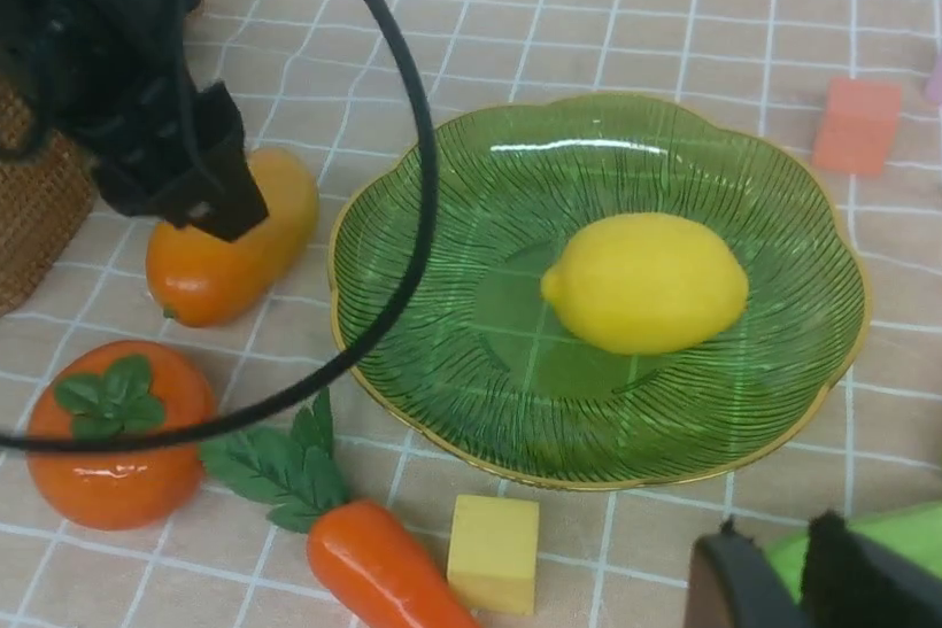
Leave the rightmost of the two items and take the other. Which one gets taken, the lemon or the carrot?
=> the carrot
Tearing strips off a print of this image starting at its top, which of the lemon or the carrot is torn away first?
=> the lemon
Packing a shelf left to right in the order shown in the photo, does the carrot go in after or before the lemon?
=> before
Plotting raw top-origin pixel (x, y) centers on a standard y-up chart, which point sits nearer the chart's bottom, the lemon or the carrot?
=> the lemon
